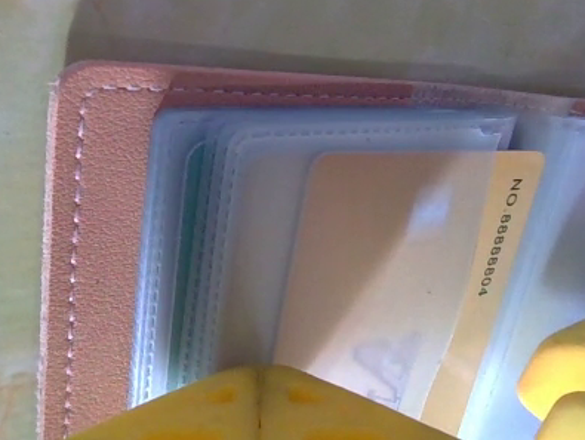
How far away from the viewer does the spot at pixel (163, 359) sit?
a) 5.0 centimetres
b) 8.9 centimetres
b
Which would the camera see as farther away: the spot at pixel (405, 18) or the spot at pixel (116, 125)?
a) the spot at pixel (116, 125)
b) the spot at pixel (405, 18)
b
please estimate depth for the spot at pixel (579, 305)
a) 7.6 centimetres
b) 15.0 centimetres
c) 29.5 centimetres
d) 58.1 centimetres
b
